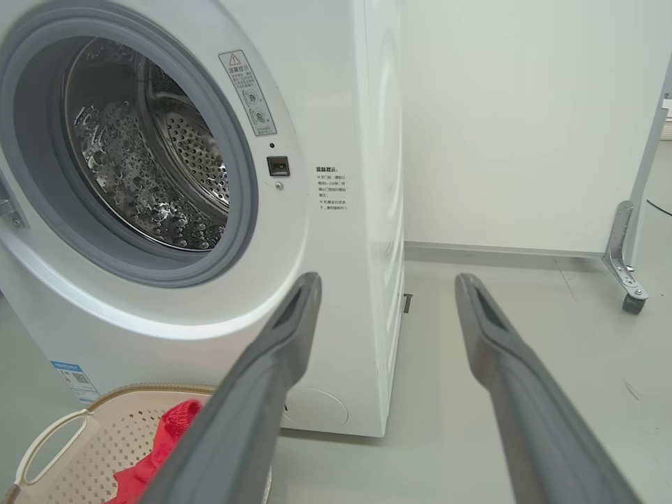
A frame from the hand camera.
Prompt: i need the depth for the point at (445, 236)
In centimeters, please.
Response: I'd say 96.1 cm.

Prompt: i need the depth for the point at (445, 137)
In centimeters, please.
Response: I'd say 81.2 cm.

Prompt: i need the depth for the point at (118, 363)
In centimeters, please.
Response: I'd say 56.4 cm.

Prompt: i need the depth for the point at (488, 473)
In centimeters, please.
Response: I'd say 48.0 cm.

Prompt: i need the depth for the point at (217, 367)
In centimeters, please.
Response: I'd say 51.2 cm.

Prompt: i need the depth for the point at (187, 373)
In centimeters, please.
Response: I'd say 53.4 cm.

